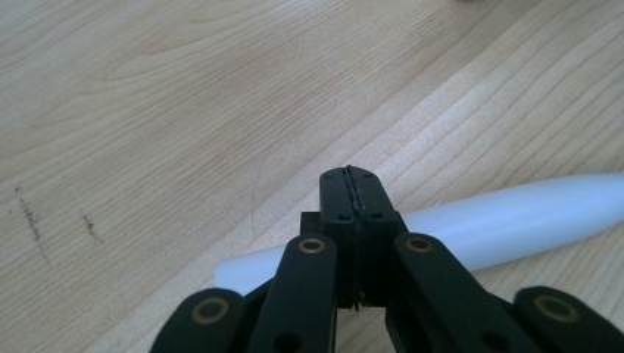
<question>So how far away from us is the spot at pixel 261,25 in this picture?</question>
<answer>16.5 cm.</answer>
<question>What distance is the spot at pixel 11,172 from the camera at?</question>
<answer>14.7 cm.</answer>
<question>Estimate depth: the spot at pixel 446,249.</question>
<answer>7.0 cm.</answer>
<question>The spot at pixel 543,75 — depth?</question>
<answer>14.7 cm.</answer>
